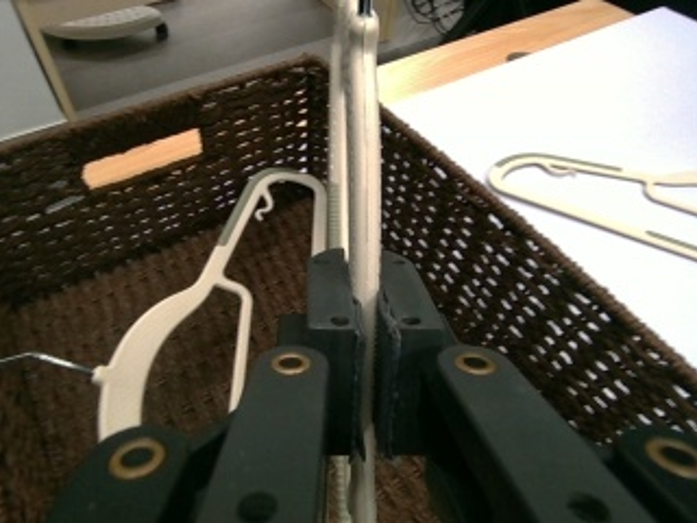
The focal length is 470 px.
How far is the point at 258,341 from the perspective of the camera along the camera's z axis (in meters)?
0.312

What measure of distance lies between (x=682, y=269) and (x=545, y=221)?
0.107m

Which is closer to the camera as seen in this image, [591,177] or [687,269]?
[687,269]

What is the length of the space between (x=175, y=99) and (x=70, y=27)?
1.648 metres

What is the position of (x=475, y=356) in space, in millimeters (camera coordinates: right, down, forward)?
(19, 15, 75)

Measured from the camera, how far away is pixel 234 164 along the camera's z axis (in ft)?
1.149

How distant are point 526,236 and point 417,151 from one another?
82mm

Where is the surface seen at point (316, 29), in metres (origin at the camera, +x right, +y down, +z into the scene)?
(-0.127, -0.910, 1.845)

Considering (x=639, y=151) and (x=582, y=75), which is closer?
(x=639, y=151)

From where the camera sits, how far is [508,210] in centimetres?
24.0

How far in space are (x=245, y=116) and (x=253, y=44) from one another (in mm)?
1612

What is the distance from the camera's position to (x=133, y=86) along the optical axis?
60.24 inches

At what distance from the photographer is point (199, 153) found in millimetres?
326

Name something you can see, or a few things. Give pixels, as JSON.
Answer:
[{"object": "bar", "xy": [351, 131]}]

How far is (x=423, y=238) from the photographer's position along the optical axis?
0.309m

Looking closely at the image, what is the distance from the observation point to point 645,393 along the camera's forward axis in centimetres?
21.1

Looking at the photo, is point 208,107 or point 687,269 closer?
point 208,107

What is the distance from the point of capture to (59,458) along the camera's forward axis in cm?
25.5
